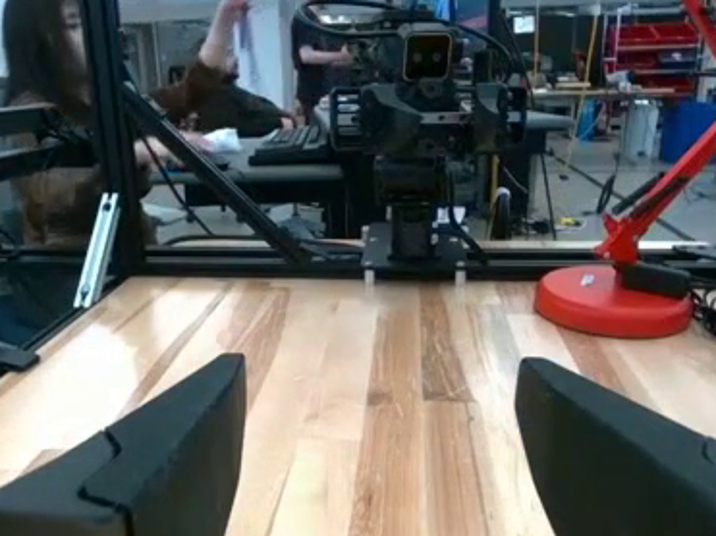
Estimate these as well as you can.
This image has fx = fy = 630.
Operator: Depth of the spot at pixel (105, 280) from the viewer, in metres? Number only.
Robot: 0.764
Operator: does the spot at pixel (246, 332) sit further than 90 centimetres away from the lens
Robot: No
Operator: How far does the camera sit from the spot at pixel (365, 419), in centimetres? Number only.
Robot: 46.6
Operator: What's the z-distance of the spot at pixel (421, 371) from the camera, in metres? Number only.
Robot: 0.541
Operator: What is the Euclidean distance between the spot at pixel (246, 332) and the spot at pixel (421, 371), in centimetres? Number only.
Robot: 18.5
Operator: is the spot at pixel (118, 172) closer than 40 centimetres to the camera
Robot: No
